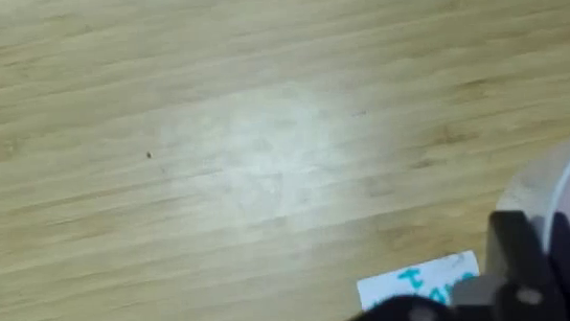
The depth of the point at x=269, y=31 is 13.1 in.
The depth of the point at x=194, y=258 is 13.0 in.
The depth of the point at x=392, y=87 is 12.7 in.
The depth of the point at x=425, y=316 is 4.6 in.
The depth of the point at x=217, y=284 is 13.0 in.
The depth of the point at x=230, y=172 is 13.0 in.
